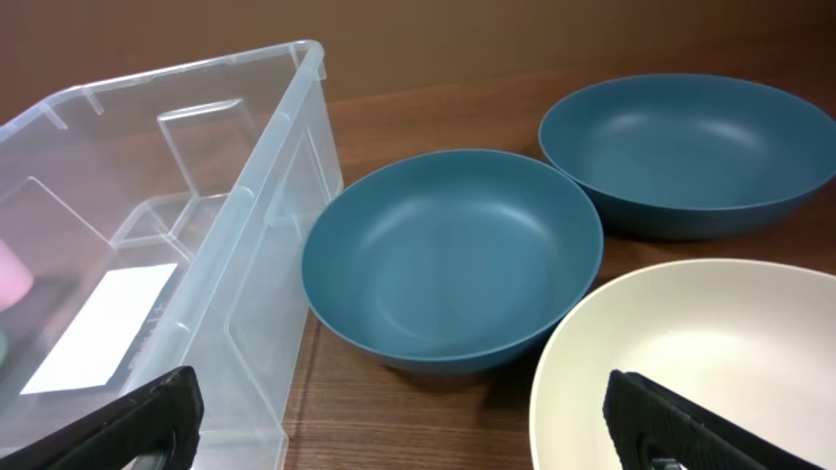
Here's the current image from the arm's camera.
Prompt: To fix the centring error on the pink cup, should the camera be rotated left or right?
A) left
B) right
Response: A)

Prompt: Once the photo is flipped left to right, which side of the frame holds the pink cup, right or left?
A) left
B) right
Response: B)

